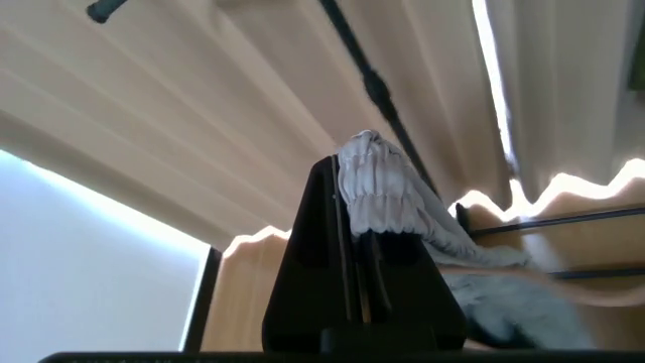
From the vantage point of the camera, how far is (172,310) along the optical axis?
4.973ft

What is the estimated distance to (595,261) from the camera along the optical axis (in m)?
0.91

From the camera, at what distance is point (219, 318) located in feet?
5.58

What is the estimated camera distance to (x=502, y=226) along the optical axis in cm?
108.7

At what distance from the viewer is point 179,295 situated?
1.56 metres

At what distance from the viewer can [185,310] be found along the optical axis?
5.151ft

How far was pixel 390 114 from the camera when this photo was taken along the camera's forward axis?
56.5 centimetres

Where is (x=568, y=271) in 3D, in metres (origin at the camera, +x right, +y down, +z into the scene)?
(0.724, 0.260, 0.934)

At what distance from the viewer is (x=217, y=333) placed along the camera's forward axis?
1.66 m

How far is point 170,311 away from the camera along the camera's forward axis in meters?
1.51
